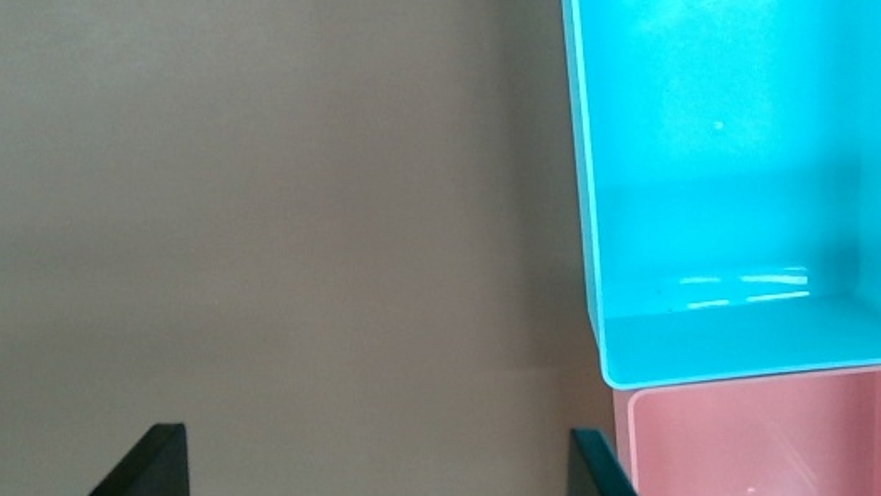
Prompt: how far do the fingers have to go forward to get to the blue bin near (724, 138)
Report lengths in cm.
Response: The blue bin near (724, 138): 35.0 cm.

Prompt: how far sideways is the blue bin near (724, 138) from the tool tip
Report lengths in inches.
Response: Approximately 9.8 in to the right.

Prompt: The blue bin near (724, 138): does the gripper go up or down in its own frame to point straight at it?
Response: Go up.

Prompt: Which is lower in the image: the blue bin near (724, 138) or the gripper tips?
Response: In the image, the gripper tips appear lower than the blue bin near (724, 138).

